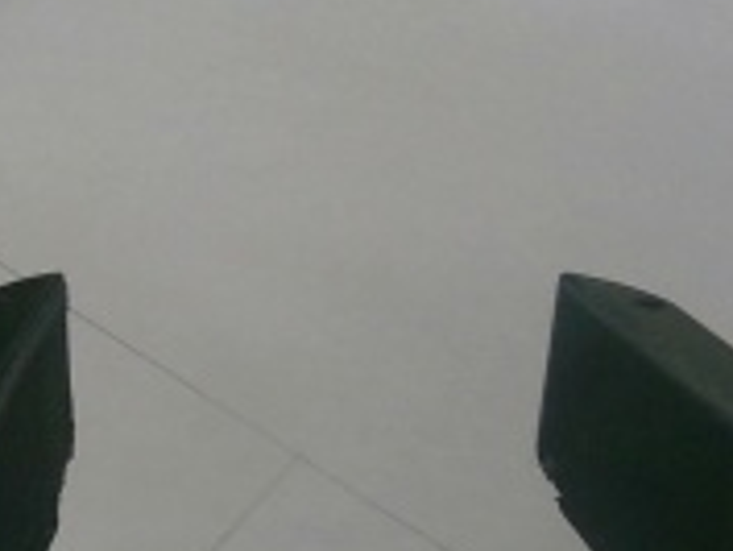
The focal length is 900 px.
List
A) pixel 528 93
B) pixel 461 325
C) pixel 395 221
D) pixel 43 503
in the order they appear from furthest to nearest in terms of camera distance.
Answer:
1. pixel 528 93
2. pixel 395 221
3. pixel 461 325
4. pixel 43 503

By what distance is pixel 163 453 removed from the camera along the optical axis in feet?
0.626

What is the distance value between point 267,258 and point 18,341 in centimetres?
14.8

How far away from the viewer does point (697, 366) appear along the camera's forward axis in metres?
0.085

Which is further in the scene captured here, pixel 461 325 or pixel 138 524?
pixel 461 325

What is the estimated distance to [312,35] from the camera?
297 mm

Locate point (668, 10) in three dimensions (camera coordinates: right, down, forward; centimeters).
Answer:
(9.2, -8.2, 29.8)

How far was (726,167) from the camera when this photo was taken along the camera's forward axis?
0.249m

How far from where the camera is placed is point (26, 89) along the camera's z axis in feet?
0.930

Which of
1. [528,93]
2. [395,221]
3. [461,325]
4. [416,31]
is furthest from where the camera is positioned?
[416,31]

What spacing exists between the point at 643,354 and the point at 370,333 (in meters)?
0.127

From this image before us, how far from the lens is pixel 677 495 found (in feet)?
0.275

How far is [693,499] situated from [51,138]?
0.758ft

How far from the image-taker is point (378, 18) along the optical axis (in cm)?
30.3

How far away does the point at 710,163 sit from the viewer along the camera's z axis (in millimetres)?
250

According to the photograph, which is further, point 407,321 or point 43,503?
point 407,321

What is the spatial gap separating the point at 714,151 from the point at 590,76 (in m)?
0.044

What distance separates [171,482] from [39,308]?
4.13 inches

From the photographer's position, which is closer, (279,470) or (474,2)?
(279,470)

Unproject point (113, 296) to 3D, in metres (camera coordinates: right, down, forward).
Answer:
(-0.064, 0.005, 0.222)

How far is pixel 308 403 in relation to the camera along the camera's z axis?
200 millimetres

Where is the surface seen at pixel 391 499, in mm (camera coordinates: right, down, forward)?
(4, 45, 183)
